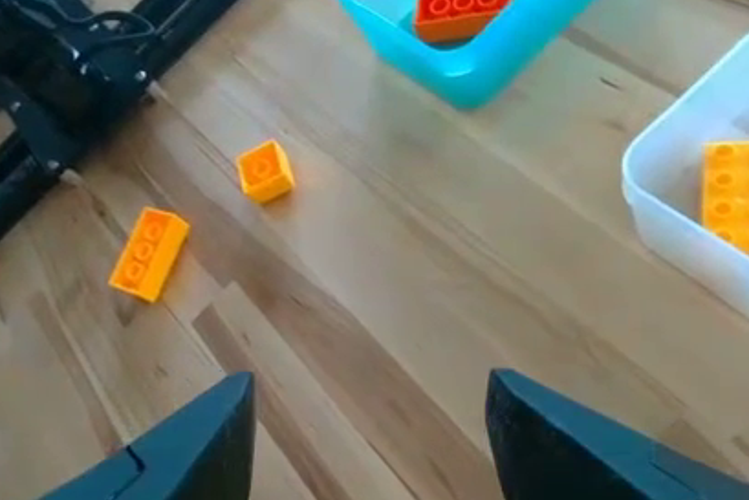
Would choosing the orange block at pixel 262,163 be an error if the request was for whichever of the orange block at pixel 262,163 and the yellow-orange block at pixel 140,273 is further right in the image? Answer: no
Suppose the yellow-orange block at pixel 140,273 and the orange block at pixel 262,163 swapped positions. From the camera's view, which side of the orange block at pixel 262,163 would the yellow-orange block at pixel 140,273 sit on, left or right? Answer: right
